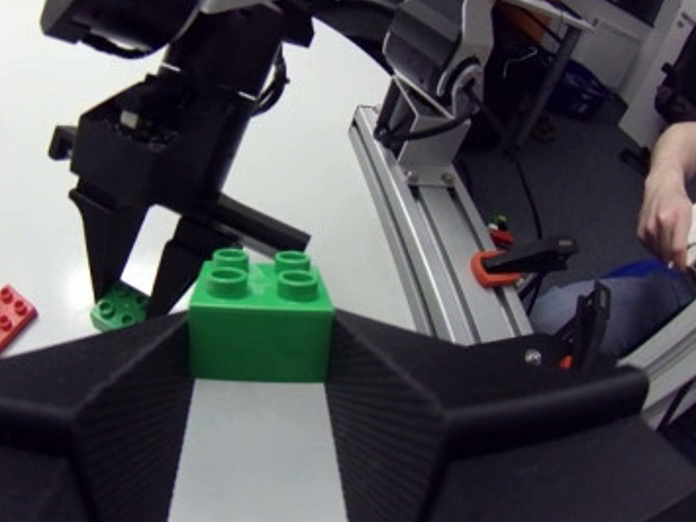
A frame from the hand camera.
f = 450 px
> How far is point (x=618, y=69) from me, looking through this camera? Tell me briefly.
Along the camera's viewing axis, point (x=618, y=69) is 260.1 cm out.
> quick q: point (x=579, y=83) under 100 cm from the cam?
No.
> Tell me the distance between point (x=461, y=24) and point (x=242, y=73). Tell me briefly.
Measured in 3D, the distance from point (x=461, y=24) to point (x=242, y=73) is 18.5 cm.
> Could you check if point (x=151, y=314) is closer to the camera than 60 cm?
Yes.
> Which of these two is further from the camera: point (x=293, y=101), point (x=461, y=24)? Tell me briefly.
Between point (x=293, y=101) and point (x=461, y=24), the greater distance from the camera belongs to point (x=293, y=101).
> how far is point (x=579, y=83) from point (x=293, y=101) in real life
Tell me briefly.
A string stretched from point (x=293, y=101) to point (x=579, y=83) would measure 238.5 cm.
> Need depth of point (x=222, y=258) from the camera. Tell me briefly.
Relative to the camera, point (x=222, y=258) sits at a depth of 10.9 cm.
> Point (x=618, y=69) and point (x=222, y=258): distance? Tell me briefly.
Point (x=618, y=69) and point (x=222, y=258) sit about 348.4 cm from each other.
